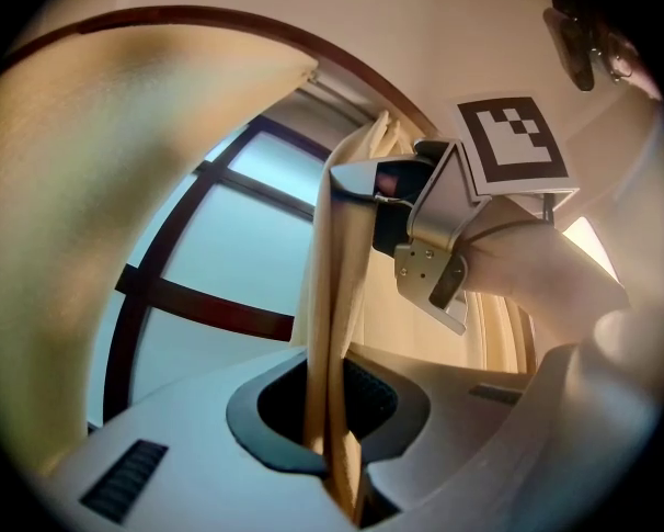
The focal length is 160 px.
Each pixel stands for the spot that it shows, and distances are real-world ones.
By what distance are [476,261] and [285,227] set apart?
0.312 meters

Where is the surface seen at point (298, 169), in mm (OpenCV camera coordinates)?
(-89, -261, 402)

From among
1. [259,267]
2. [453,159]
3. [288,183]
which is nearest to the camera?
[453,159]

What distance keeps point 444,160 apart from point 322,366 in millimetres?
134

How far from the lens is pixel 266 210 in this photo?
31.7cm

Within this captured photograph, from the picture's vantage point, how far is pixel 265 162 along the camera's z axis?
0.352 metres

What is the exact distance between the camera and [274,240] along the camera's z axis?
1.003 feet

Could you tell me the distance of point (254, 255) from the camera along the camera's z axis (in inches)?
10.98

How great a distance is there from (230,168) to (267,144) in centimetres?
15.3

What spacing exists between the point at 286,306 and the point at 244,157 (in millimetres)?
364

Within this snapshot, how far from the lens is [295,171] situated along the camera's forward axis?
1.285 ft

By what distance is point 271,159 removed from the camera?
36.4 cm

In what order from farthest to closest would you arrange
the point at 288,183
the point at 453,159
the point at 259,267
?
the point at 288,183
the point at 259,267
the point at 453,159

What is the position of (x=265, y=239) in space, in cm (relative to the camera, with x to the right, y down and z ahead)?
(-12.6, -5.0, 29.7)

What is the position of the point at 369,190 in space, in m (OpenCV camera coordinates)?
(0.029, -0.058, 0.118)

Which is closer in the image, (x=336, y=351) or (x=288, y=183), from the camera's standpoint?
(x=336, y=351)

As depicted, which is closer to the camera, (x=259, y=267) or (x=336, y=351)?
(x=336, y=351)

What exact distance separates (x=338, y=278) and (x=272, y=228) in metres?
0.252

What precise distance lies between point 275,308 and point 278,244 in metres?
0.122

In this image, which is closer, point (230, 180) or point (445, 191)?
point (445, 191)

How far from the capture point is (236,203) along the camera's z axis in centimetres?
28.9

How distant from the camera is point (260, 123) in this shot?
1.286 ft

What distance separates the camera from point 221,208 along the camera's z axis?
0.274 m
